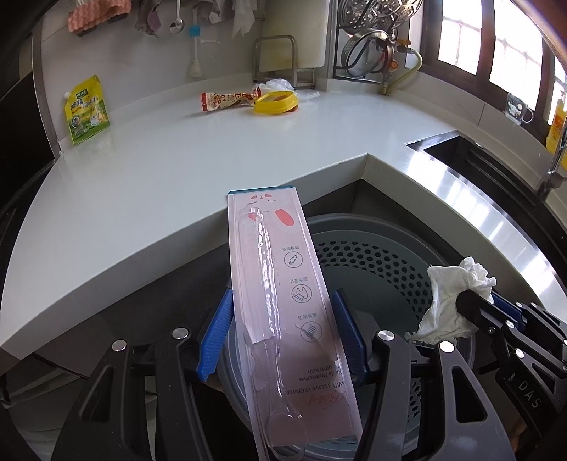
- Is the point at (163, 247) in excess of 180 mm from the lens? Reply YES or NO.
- NO
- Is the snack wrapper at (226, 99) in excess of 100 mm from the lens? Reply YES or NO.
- YES
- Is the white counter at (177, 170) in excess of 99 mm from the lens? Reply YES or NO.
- YES
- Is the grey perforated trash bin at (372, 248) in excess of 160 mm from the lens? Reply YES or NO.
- YES
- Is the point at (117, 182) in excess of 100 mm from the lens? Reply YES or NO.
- YES
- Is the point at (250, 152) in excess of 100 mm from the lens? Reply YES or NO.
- YES
